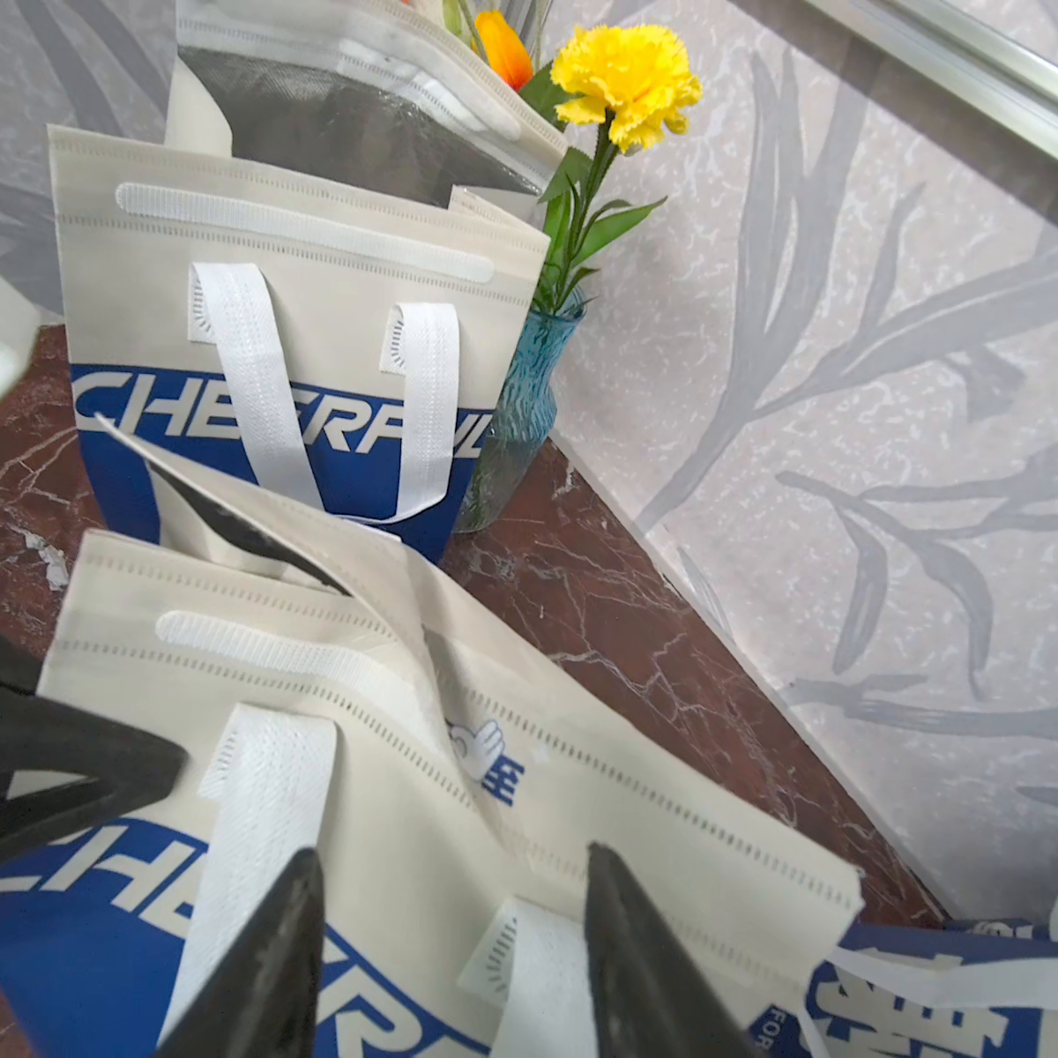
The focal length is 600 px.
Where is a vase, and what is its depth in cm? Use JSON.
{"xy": [526, 409], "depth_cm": 44.8}
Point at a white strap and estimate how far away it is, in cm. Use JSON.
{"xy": [273, 780], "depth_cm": 15.4}
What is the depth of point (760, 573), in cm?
55.8
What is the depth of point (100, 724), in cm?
14.4
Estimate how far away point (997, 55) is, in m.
0.337
